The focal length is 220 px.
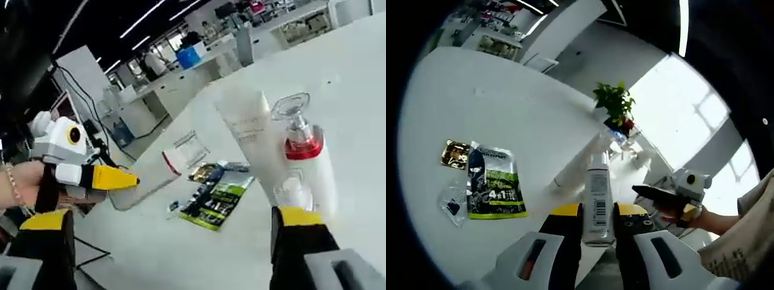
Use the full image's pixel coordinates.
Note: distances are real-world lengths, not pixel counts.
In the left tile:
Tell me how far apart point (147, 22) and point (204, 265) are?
5.668m

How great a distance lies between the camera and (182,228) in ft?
1.221

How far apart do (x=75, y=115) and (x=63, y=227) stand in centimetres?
70.5

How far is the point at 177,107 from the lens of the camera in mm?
3203

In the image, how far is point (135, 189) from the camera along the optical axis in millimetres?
214

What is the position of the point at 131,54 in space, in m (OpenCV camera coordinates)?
(-1.564, -2.296, 4.981)

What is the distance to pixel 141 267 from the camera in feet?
1.080

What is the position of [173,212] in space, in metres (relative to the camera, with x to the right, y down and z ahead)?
(-0.036, 0.138, 0.427)

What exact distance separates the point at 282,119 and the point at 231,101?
5.6cm

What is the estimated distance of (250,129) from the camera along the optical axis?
0.699 feet

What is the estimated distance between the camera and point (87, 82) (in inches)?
160.53

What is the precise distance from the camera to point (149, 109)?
4075 mm

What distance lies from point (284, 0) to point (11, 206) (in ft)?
17.520

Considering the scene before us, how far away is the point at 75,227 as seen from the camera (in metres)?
0.587

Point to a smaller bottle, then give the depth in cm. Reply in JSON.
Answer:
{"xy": [292, 194], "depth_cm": 16.3}

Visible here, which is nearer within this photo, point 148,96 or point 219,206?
point 219,206

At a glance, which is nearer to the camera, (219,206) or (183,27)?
(219,206)

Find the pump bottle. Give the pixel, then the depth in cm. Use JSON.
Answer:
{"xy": [303, 149], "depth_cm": 17.8}

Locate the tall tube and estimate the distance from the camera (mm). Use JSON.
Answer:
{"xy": [245, 129], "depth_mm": 217}

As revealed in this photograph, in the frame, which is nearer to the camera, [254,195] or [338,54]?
[254,195]
